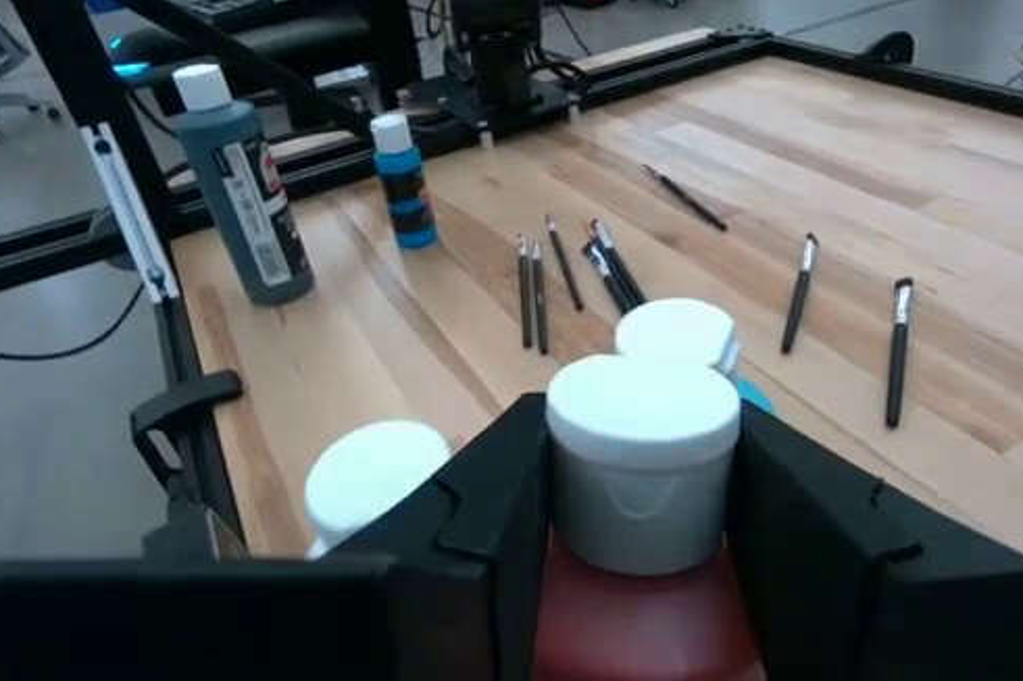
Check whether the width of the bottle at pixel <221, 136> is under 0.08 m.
yep
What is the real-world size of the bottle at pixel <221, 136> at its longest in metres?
0.161 m
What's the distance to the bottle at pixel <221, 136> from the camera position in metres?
0.415 m
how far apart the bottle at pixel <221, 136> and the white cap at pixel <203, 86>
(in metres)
0.031 m
